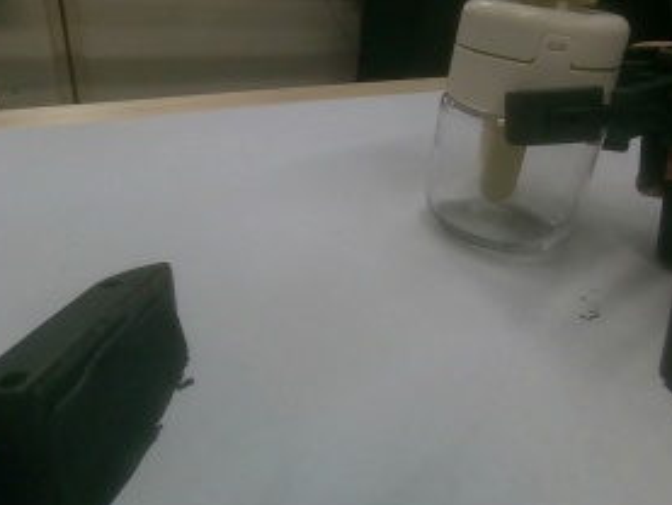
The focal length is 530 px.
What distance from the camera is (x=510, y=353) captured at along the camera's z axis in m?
0.209

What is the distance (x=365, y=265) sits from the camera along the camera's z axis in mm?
251

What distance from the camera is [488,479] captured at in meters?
0.160

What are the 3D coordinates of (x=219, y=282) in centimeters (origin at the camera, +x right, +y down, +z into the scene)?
(-4.9, 1.3, 22.8)

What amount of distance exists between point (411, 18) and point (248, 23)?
1.562ft

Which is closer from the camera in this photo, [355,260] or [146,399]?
[146,399]

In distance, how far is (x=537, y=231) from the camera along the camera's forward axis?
10.26 inches

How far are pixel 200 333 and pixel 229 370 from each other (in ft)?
0.074

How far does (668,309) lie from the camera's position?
0.816ft

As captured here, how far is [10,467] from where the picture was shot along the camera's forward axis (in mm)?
61

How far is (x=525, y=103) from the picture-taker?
0.207 m

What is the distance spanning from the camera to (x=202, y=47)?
1.497 metres

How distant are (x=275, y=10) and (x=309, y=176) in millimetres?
1410

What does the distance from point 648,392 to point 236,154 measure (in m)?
0.266

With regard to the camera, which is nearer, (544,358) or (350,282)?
(544,358)

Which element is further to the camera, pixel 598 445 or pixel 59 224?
pixel 59 224

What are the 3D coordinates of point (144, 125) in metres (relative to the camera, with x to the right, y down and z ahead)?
(-0.132, -0.088, 0.369)

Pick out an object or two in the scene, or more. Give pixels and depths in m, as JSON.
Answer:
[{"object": "jar", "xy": [530, 52], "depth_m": 0.219}]
